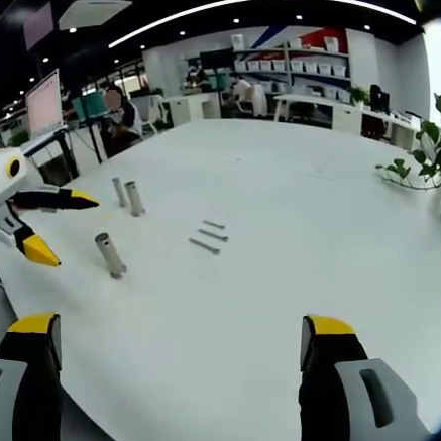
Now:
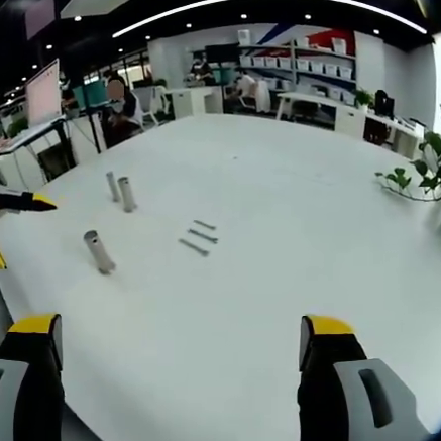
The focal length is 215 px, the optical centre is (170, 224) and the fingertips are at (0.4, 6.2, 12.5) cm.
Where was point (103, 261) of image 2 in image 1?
[114, 264]
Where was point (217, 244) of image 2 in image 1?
[227, 242]
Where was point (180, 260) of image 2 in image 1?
[190, 261]
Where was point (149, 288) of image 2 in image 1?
[162, 288]
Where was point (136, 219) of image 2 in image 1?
[144, 223]
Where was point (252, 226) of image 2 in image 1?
[259, 224]
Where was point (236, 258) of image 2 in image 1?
[246, 256]
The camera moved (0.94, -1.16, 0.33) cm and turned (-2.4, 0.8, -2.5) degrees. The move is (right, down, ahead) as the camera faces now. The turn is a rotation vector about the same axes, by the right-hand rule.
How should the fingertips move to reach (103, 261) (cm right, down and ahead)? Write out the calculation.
In image 1: (114, 264)
Lens distortion: small
Without the rotation = (114, 264) rotated by (2.4, -0.8, 2.5) degrees = (110, 252)
Disparity in y = 252 - 261 = -9 px, too small to triangulate
Depth ≈ 27.0 cm
Right of the camera ≈ -8.8 cm
Down from the camera ≈ 4.9 cm
From the fingertips = (right, down, depth) - fingertips = (-8.8, 4.9, 27.0) - (0.4, 6.2, 12.5) = (-9.2, -1.3, 14.5) cm
Between the fingers? no
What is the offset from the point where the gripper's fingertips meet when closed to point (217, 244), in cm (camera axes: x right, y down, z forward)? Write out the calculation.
In image 1: (227, 242)
Lens distortion: small
Without the rotation = (227, 242) rotated by (2.4, -0.8, 2.5) degrees = (223, 235)
Disparity in y = 235 - 244 = -9 px, too small to triangulate
Depth ≈ 29.7 cm
Right of the camera ≈ 6.7 cm
Down from the camera ≈ 2.9 cm
From the fingertips = (right, down, depth) - fingertips = (6.7, 2.9, 29.7) - (0.4, 6.2, 12.5) = (6.3, -3.3, 17.2) cm
Between the fingers? no
